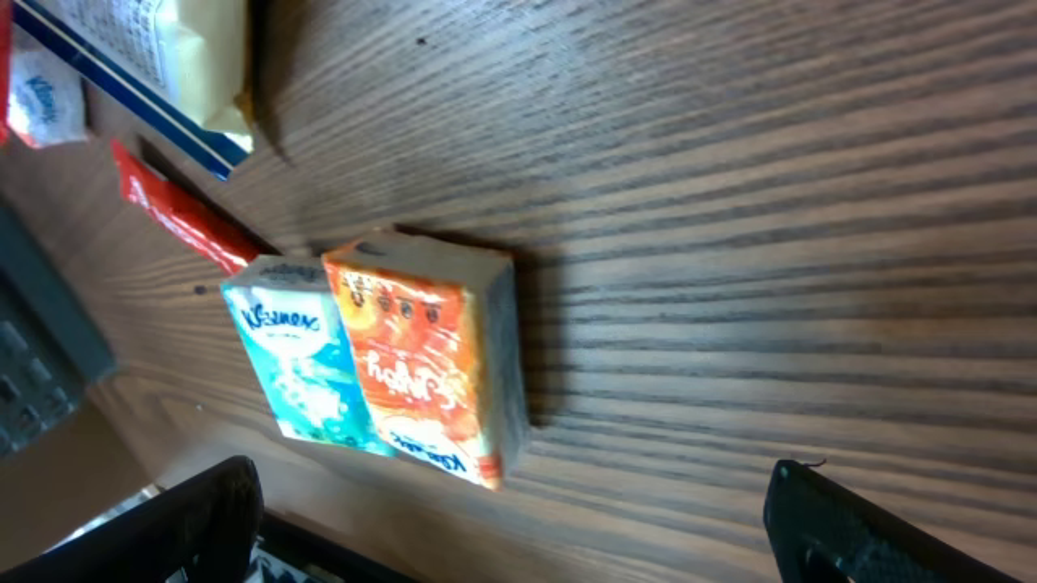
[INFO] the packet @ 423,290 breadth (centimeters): 4.8
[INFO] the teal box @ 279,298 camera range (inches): 6.6
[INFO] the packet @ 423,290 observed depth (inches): 5.1
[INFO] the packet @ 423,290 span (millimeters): 71
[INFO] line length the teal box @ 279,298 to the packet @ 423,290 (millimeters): 65
